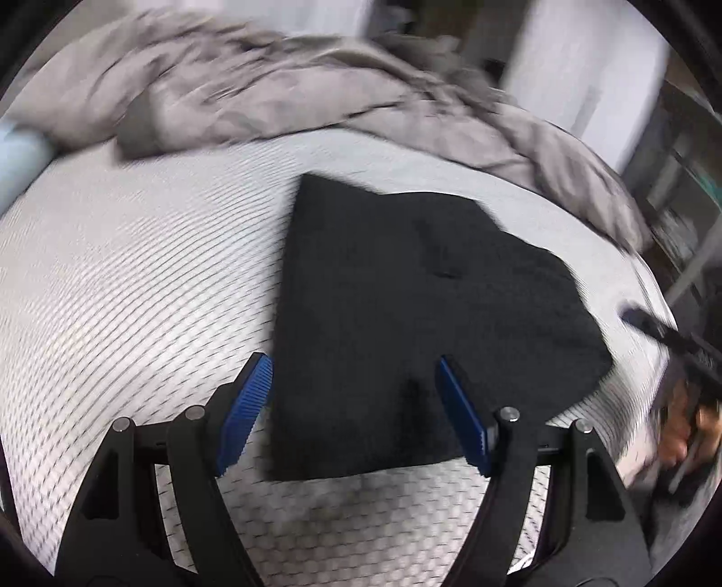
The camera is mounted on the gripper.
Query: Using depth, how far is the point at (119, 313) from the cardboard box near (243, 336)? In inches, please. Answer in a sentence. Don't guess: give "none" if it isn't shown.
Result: none
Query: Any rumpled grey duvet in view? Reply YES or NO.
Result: YES
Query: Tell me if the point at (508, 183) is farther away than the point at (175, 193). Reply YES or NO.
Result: YES
